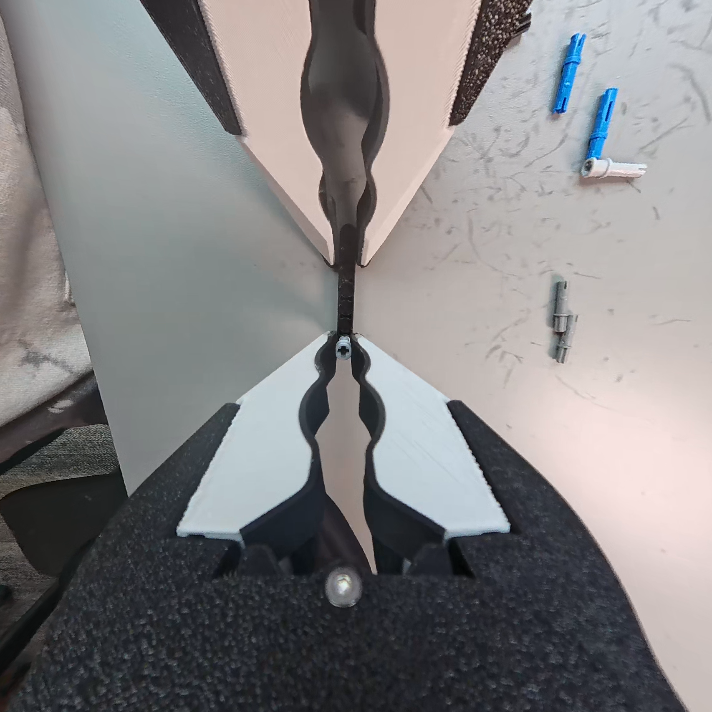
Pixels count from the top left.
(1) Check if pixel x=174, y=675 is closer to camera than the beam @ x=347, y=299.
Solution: Yes.
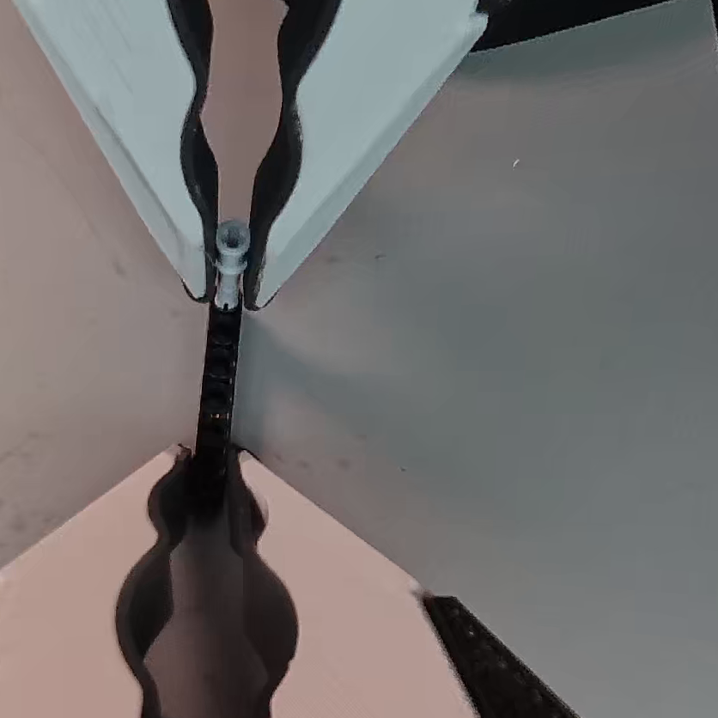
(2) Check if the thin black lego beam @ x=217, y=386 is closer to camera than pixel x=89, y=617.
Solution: No.
